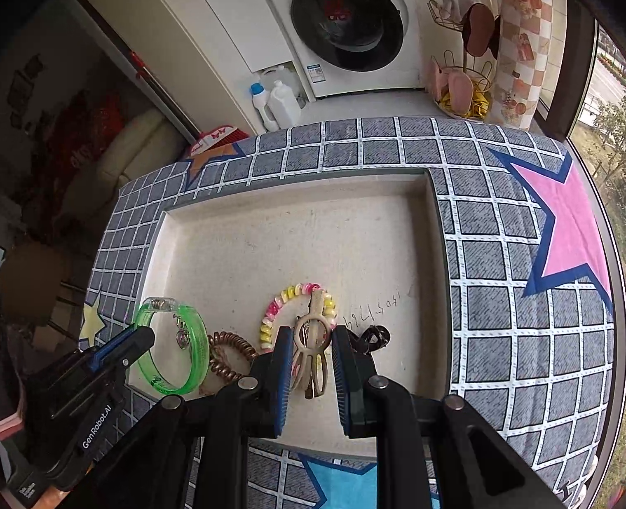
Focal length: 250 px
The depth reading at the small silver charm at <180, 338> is 22.5 cm.
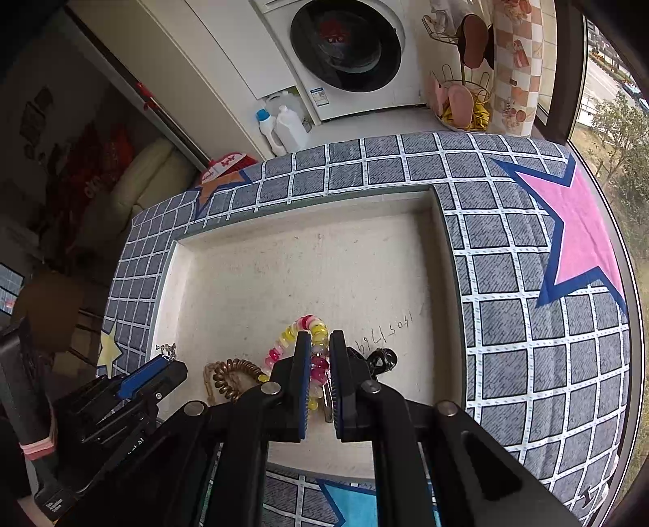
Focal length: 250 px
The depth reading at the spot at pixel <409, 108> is 103.0 cm.
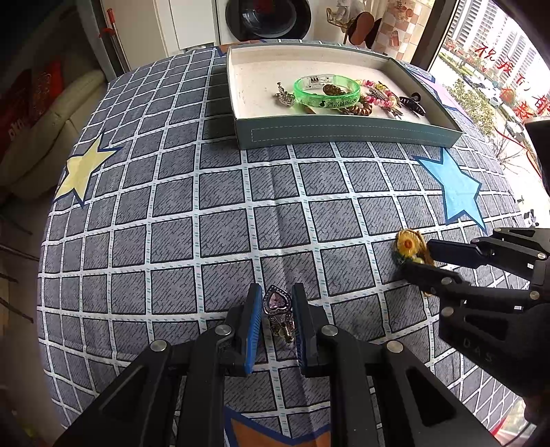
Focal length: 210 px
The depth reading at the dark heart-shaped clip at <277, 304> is 13.1 cm.
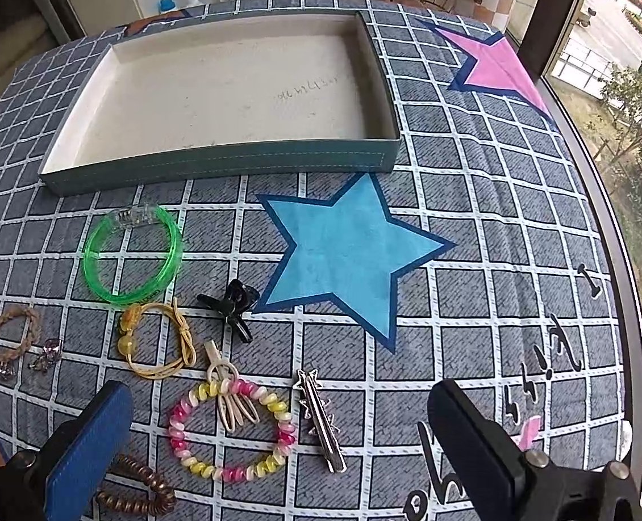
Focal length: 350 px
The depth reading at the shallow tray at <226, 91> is 29.1 cm.
